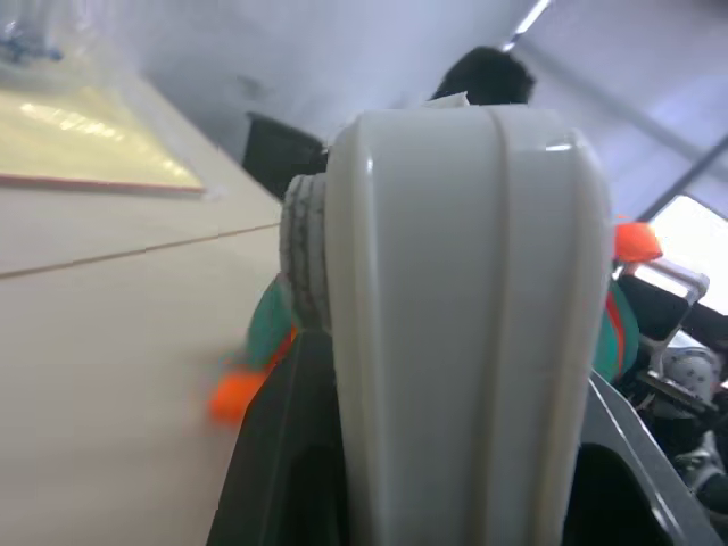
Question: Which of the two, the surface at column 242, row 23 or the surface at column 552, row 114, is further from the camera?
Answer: The surface at column 242, row 23 lies farther out.

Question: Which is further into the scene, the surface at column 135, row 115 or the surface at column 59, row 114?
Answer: The surface at column 135, row 115 sits farther back.

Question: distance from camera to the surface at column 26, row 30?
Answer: Around 0.396m.

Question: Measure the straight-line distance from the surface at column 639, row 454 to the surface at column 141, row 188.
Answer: Roughly 0.432m.

